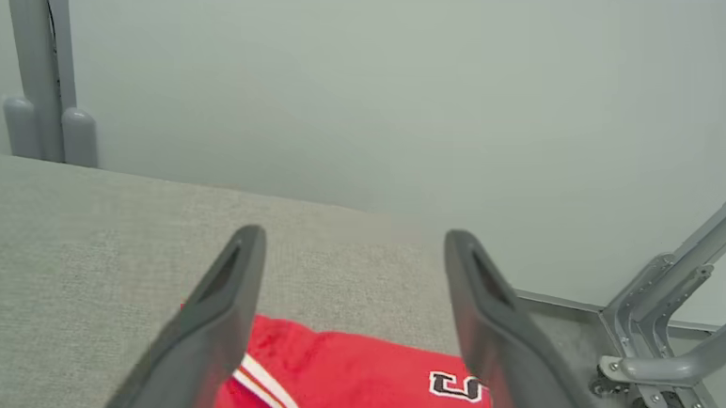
Q1. Which object has the greater depth, the spot at <556, 227> or the spot at <55, 115>?
A1. The spot at <556, 227>.

Q2. Which object has the greater depth, the spot at <566, 217> or the spot at <393, 16>?
A2. The spot at <566, 217>.

Q3. Which object has the greater depth, the spot at <359, 301> or the spot at <560, 284>?
A3. The spot at <560, 284>.

